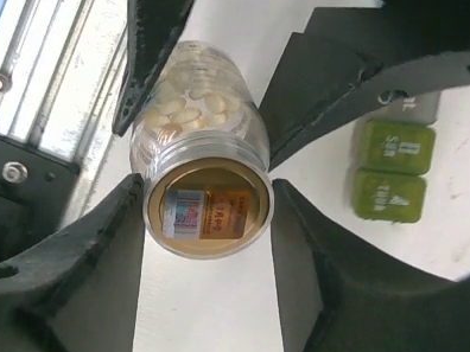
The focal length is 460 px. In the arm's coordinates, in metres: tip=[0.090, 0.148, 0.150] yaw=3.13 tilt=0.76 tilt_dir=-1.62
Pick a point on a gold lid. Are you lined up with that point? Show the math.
Gold lid: at (207, 208)
Where the gripper would land if lowered vertically: (209, 188)
Gap right in the picture ≈ -0.001 m
Gap up in the picture ≈ -0.003 m
Picture right, in the arm's axes = (cos(yaw), sin(yaw)) = (cos(3.13), sin(3.13)) = (-1.000, 0.012)
Picture up, in the arm's axes = (-sin(yaw), cos(yaw)) = (-0.012, -1.000)
Move = gap right × picture right + gap up × picture up = -0.001 × (-1.000, 0.012) + (-0.003) × (-0.012, -1.000) = (0.001, 0.003) m
New position = tip + move = (0.090, 0.148) + (0.001, 0.003) = (0.091, 0.151) m
Distance to move = √(0.001² + 0.003²) = 0.003 m
Lined up (within 0.02 m)? 0.003 < 0.02, so yes
